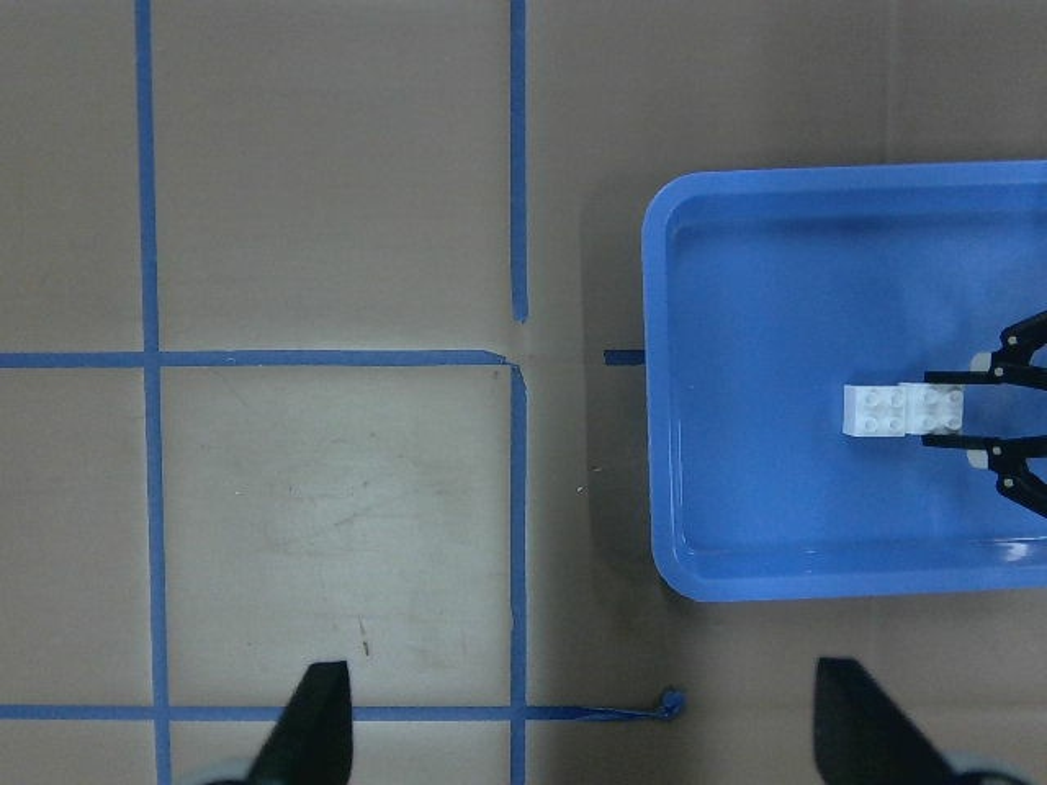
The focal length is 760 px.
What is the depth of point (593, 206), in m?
0.49
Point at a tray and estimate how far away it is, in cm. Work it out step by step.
Location: (797, 285)
Edge pixels: (843, 168), (856, 593)
Span in the image = √((856 − 843)² + (593 − 168)²) = 425 px
True span ≈ 26.5 cm
Distance from the camera = focal length × true span ÷ span in the image = 760 × 26.5 ÷ 425 = 47.4 cm
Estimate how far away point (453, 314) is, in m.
0.50
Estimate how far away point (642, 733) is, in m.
0.52
